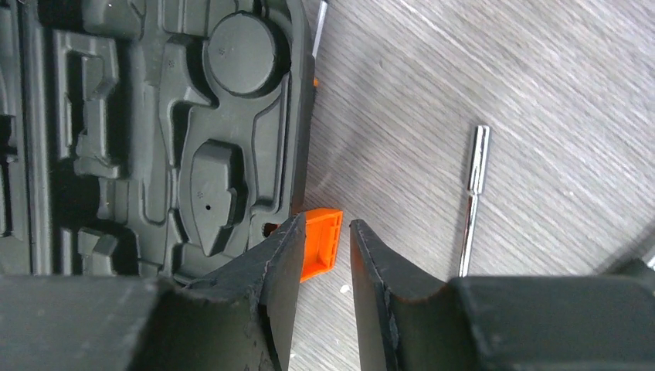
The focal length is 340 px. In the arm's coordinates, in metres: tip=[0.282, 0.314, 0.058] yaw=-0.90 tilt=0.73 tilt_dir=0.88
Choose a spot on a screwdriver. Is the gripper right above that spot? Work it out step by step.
Screwdriver: at (483, 131)
Where the gripper would land: (336, 205)
Gap right in the picture ≈ 0.076 m
Gap up in the picture ≈ 0.042 m
Picture right, in the arm's axes = (cos(yaw), sin(yaw)) = (cos(-0.90), sin(-0.90)) = (0.622, -0.783)
Picture up, in the arm's axes = (-sin(yaw), cos(yaw)) = (0.783, 0.622)
Move = gap right × picture right + gap up × picture up = 0.076 × (0.622, -0.783) + 0.042 × (0.783, 0.622) = (0.080, -0.033) m
Target = tip + move = (0.282, 0.314) + (0.080, -0.033) = (0.362, 0.281) m
Length of the move = √(0.080² + (-0.033)²) = 0.087 m
Lined up (within 0.02 m)? 0.087 ≥ 0.02, so no
